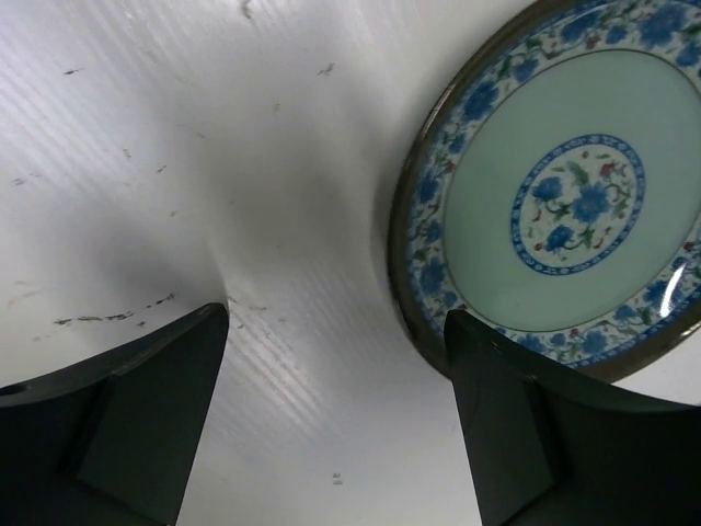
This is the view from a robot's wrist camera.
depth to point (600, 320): 7 in
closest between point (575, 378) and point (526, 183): Point (575, 378)
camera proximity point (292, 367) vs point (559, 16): Point (559, 16)
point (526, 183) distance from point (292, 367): 4 in
